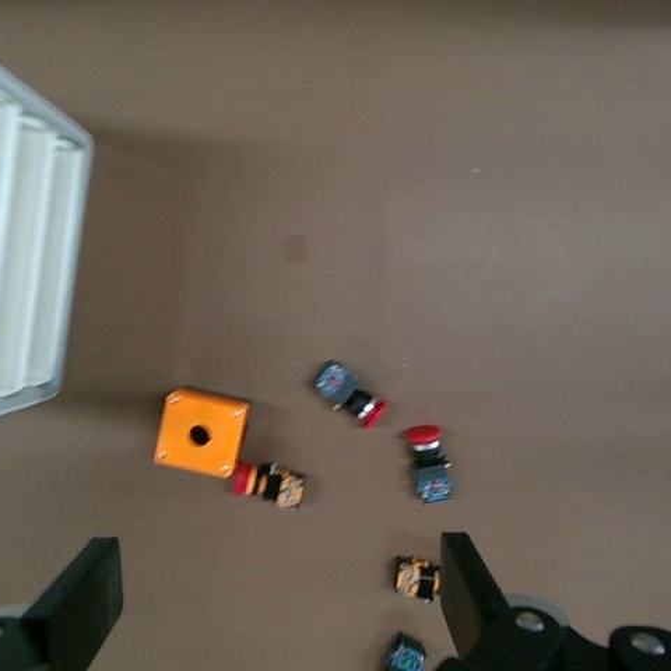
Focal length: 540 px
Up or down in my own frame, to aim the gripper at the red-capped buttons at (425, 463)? Down
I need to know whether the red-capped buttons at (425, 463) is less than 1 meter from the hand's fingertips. Yep
